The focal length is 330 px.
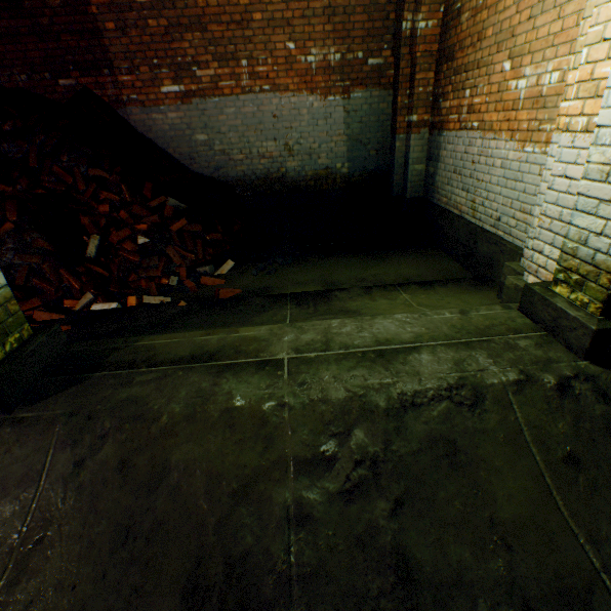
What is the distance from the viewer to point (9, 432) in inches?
72.1

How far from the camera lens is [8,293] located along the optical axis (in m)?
2.09

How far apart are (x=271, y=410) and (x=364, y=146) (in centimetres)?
557

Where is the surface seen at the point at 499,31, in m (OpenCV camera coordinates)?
(2.04, -2.87, 3.34)

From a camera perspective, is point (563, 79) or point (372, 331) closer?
point (372, 331)

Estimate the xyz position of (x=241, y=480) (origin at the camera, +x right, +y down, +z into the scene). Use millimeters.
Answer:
(-319, 874, 1666)

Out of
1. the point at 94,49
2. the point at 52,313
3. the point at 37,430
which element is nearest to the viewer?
the point at 37,430

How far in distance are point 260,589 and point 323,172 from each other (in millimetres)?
6054

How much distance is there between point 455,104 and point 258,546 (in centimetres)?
526

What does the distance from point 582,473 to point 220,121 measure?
6.36 meters

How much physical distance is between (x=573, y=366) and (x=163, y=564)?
2.39 m

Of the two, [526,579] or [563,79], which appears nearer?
[526,579]

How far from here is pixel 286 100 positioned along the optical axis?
555cm

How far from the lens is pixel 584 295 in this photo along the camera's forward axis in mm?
2019

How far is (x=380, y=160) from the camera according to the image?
610 centimetres

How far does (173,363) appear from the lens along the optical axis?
224cm

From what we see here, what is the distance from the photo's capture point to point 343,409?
1.83m

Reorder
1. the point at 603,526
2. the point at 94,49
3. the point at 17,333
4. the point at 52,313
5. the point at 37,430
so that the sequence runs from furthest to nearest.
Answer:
1. the point at 94,49
2. the point at 52,313
3. the point at 17,333
4. the point at 37,430
5. the point at 603,526

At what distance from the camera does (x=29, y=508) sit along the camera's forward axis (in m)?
1.63

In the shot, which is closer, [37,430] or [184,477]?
[184,477]

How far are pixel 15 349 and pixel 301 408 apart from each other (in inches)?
72.9

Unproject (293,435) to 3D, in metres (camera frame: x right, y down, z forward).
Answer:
(-0.06, 0.69, 1.77)

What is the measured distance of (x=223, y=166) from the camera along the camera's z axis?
601cm
